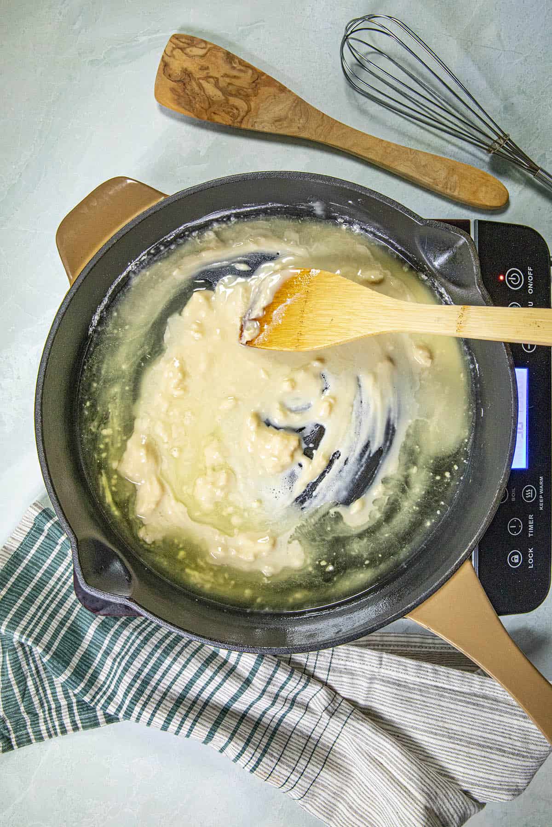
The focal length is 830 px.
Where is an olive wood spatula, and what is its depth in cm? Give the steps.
Location: (289, 114)
Opposite edges: (160, 65), (505, 201)
Apparent size = sqrt((505 - 160)^2 + (201 - 65)^2) = 371 px
True size: about 29.2 cm
Depth = focal length * true size / apparent size = 830 * 29.2 / 371 = 65.3 cm
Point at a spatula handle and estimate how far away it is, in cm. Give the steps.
Location: (420, 167)
Opposite edges: (310, 136), (507, 200)
Apparent size = sqrt((507 - 310)^2 + (200 - 136)^2) = 207 px
True size: about 16.5 cm
Depth = focal length * true size / apparent size = 830 * 16.5 / 207 = 66.2 cm
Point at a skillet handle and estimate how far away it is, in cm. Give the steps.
Location: (100, 220)
Opposite edges: (60, 257), (140, 183)
Apparent size = sqrt((140 - 60)^2 + (257 - 183)^2) = 109 px
True size: about 7.6 cm
Depth = focal length * true size / apparent size = 830 * 7.6 / 109 = 57.9 cm
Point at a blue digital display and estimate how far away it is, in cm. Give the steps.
Location: (521, 420)
Opposite edges: (520, 468), (523, 367)
Apparent size = sqrt((523 - 520)^2 + (468 - 367)^2) = 101 px
True size: about 7.6 cm
Depth = focal length * true size / apparent size = 830 * 7.6 / 101 = 62.5 cm
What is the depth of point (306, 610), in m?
0.624
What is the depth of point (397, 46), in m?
0.684
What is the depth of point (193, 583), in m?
0.622
